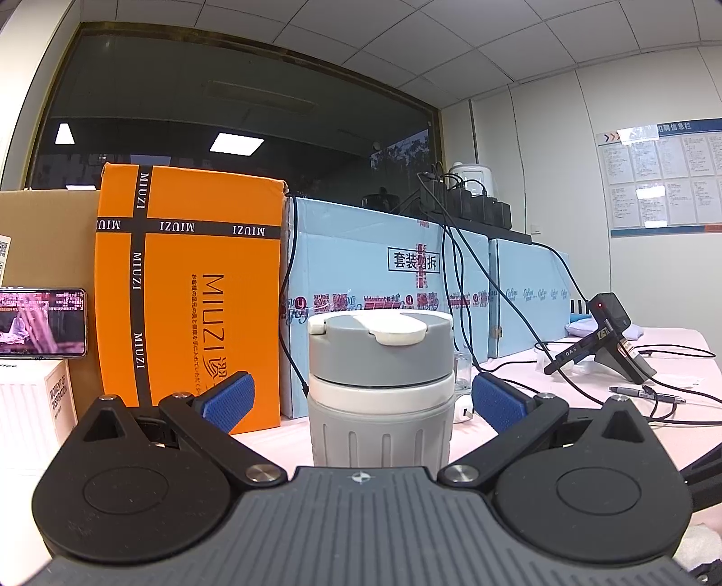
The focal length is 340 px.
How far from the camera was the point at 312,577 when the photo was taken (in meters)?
0.04

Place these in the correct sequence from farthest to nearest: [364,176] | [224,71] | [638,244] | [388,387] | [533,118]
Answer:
[364,176] > [533,118] > [224,71] > [638,244] > [388,387]

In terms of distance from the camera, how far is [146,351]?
0.28 metres

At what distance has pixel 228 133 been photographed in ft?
10.06

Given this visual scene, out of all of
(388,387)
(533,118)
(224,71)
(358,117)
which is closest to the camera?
(388,387)

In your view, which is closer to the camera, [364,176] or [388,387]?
[388,387]

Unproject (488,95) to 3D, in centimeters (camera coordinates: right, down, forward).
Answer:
(114.5, -180.9, 253.4)

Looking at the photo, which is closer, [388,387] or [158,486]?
[158,486]

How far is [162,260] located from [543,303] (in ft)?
3.02

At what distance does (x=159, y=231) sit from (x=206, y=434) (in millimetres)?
278

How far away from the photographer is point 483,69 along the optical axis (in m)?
2.17

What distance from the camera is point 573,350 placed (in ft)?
1.68

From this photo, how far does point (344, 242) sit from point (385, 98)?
276.7cm

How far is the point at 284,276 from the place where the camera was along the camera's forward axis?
1.309 ft

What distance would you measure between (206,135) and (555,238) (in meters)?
3.35

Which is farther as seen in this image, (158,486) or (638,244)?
(638,244)

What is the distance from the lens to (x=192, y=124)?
2.82 m

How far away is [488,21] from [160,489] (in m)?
2.56

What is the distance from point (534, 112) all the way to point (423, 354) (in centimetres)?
292.1

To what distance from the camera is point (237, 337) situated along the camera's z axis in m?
0.34

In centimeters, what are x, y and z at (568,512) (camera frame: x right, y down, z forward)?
(3.7, 3.9, 4.3)

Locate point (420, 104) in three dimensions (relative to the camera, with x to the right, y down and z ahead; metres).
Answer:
(0.554, -1.820, 2.835)

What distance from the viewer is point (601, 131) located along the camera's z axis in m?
1.79
